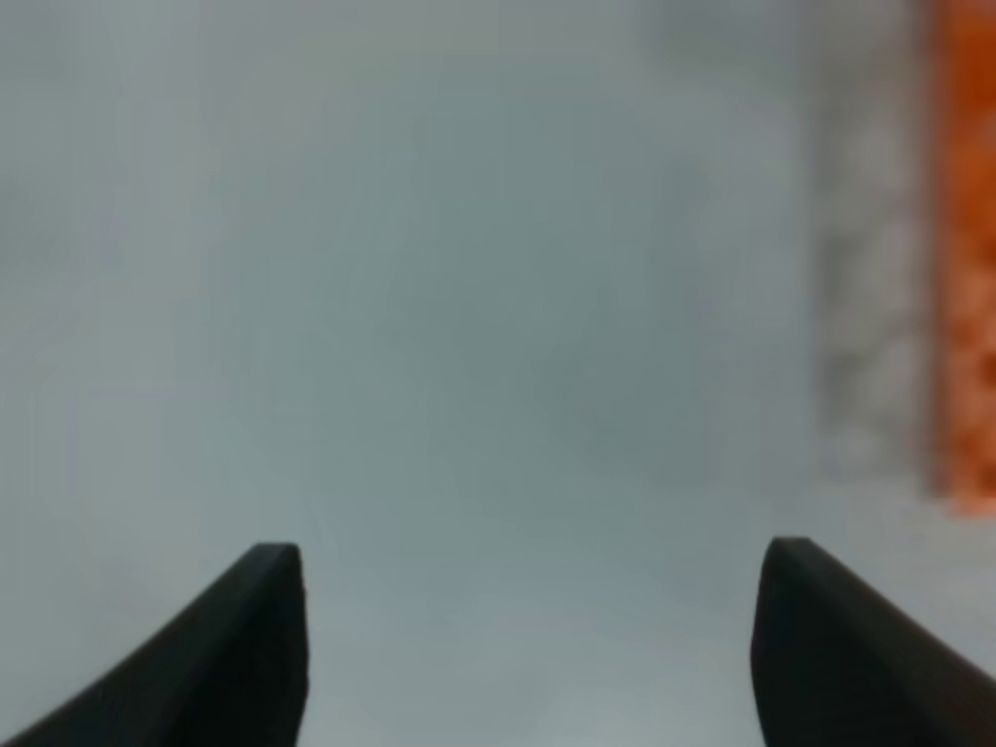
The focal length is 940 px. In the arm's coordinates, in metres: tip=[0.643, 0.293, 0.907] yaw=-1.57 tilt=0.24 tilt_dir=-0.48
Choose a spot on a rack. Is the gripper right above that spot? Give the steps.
Rack: at (965, 251)
Spot straight below the gripper: (455, 371)
Gap right in the picture: about 0.157 m
Gap up in the picture: about 0.033 m
Picture right, in the arm's axes = (cos(yaw), sin(yaw)) = (cos(-1.57), sin(-1.57)) = (0.001, -1.000)
Picture up, in the arm's axes = (-sin(yaw), cos(yaw)) = (1.000, 0.001)
Move = gap right * picture right + gap up * picture up = 0.157 * (0.001, -1.000) + 0.033 * (1.000, 0.001) = (0.033, -0.157) m
Goal = tip + move = (0.643, 0.293) + (0.033, -0.157) = (0.676, 0.136) m
Distance to move = sqrt(0.033^2 + (-0.157)^2) = 0.160 m
Lined up (within 0.02 m)? 0.160 >= 0.02, so no
